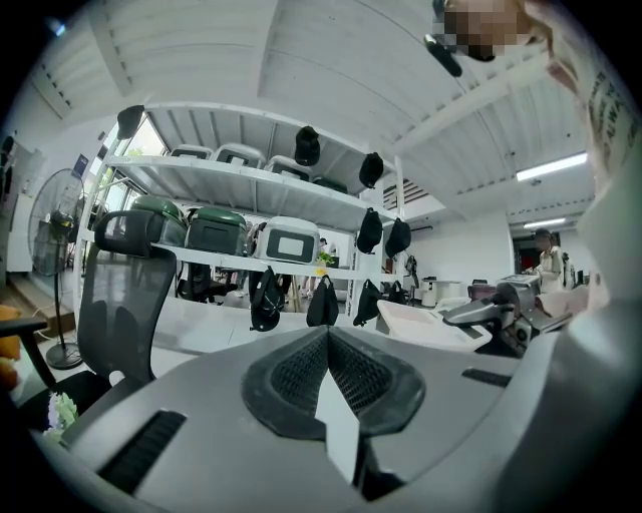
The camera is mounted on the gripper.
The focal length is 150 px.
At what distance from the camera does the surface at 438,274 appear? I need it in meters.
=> 3.56 m
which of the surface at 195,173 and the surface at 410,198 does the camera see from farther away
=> The surface at 410,198
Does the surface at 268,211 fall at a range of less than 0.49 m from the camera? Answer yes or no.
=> No
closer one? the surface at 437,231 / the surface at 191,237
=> The surface at 191,237
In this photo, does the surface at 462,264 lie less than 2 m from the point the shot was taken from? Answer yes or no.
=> No
